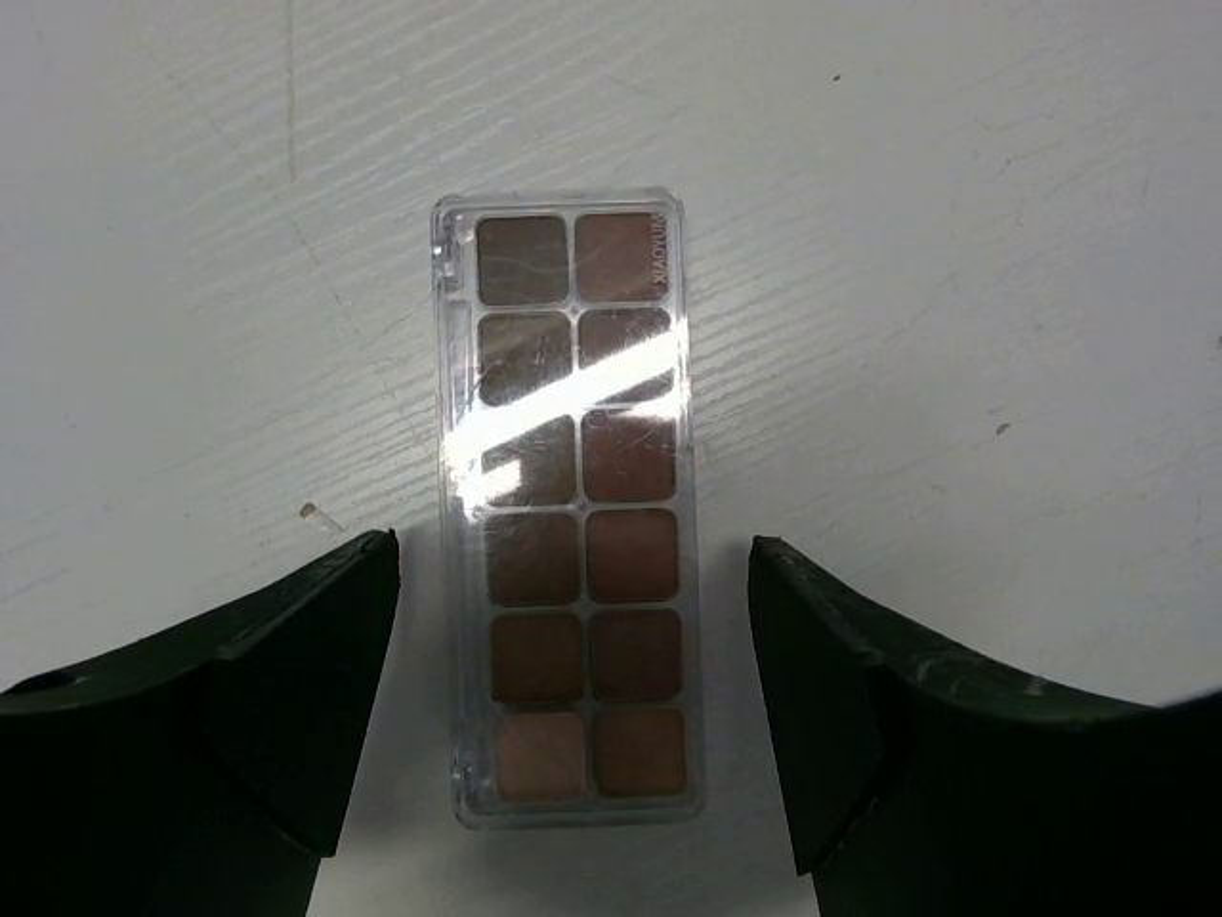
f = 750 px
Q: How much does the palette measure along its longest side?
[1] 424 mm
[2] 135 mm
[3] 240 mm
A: [2]
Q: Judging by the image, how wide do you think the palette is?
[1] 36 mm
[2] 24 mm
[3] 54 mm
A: [3]
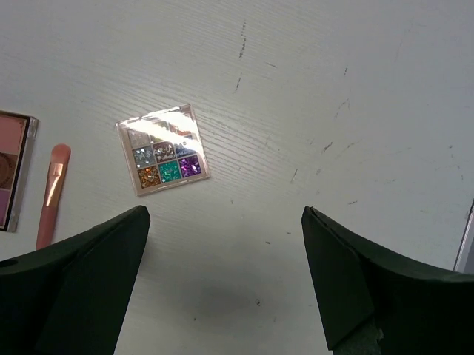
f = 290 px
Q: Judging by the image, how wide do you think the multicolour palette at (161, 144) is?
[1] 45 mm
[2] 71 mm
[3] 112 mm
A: [2]
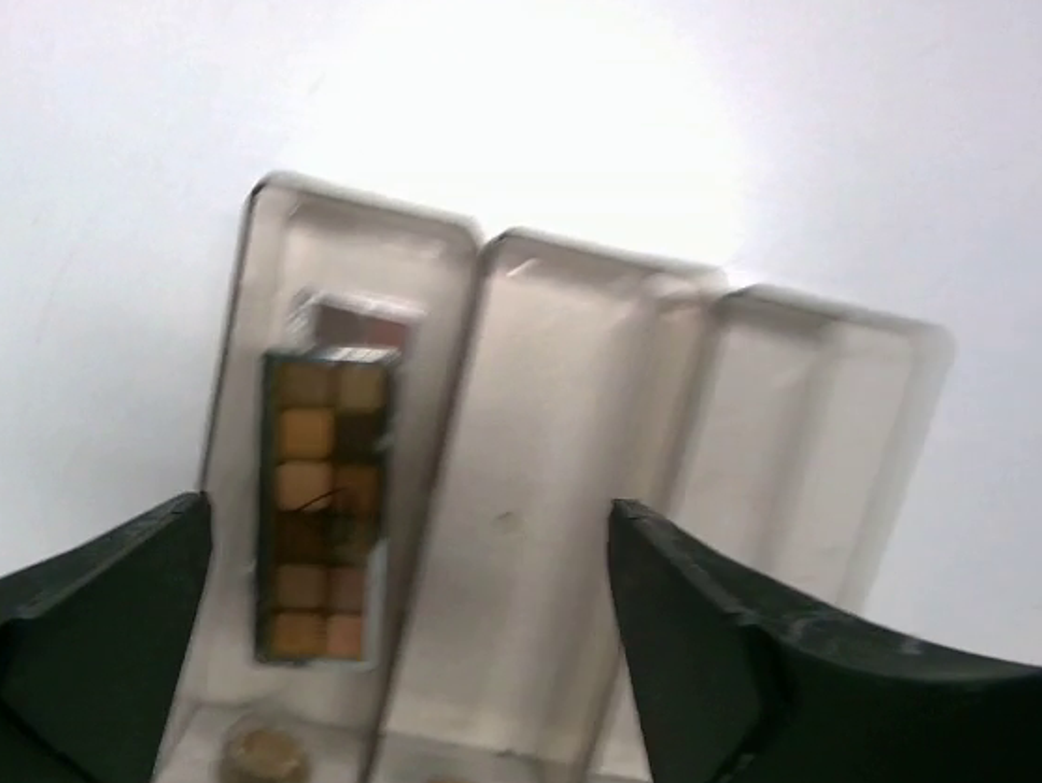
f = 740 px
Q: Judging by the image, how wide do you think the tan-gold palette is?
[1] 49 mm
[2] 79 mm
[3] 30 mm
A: [1]
